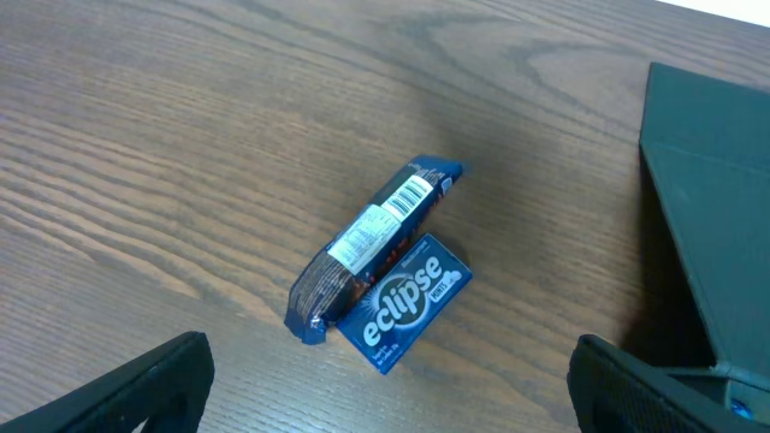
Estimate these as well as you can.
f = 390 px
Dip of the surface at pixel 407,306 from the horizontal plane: 2°
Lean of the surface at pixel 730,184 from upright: 64°
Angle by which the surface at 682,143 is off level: 3°
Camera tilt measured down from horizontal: 70°
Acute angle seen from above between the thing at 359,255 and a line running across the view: 49°
